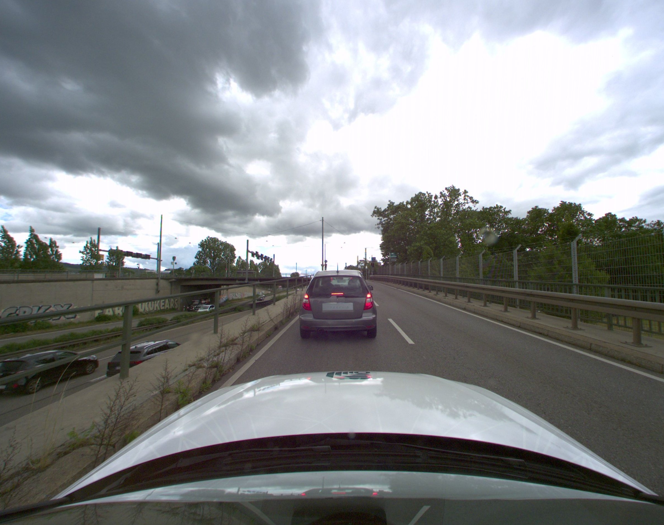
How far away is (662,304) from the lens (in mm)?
4092

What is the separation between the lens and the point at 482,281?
11549 millimetres

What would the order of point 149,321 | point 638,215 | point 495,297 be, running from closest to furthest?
1. point 495,297
2. point 149,321
3. point 638,215

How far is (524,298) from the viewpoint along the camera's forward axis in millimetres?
7506

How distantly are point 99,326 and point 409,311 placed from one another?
41.0 metres

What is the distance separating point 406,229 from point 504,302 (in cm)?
2838

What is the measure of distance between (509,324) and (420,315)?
2566mm

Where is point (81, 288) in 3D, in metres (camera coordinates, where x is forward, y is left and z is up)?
(36.99, 32.63, -3.36)

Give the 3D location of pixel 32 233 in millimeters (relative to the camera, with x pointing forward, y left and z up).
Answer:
(48030, 50091, 4689)

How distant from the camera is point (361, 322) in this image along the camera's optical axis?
567 cm

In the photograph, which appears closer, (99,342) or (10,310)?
(99,342)

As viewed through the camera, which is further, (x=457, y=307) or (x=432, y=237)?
(x=432, y=237)

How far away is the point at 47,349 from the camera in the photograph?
60.1ft

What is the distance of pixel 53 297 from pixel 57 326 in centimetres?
345

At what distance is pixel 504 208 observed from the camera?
55.4 meters

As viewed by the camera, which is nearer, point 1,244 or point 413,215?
point 413,215

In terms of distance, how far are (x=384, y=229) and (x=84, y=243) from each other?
54.1 meters

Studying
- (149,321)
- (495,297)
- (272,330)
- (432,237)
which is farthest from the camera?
(432,237)

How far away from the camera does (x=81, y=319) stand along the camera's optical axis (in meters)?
36.8

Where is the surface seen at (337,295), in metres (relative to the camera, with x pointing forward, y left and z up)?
(5.86, -0.16, -0.72)

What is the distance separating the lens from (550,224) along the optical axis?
2106 inches

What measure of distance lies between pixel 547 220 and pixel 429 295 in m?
55.6

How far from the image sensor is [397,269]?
30.6 m
